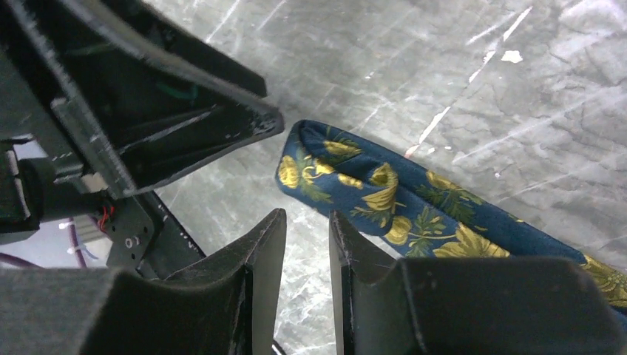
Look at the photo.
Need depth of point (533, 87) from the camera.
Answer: Its depth is about 6.2 inches.
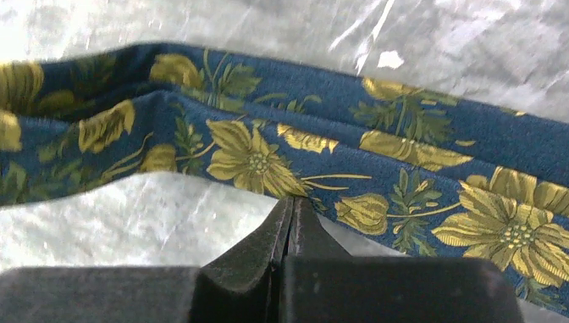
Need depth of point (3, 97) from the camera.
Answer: Its depth is about 4.4 inches.
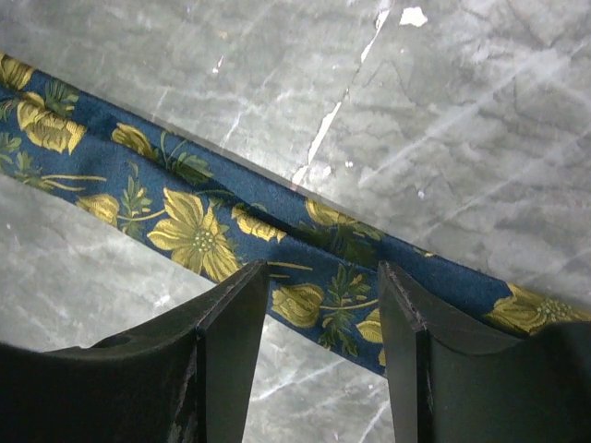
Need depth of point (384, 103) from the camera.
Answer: Its depth is about 5.5 inches.
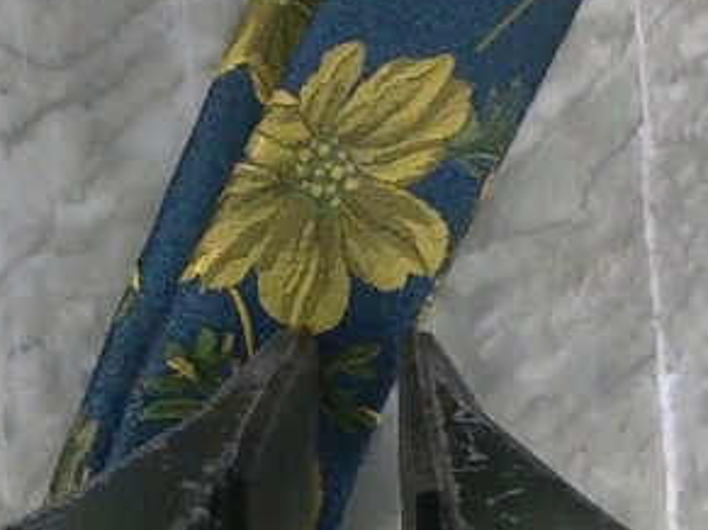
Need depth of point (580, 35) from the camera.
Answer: Its depth is about 6.6 inches.
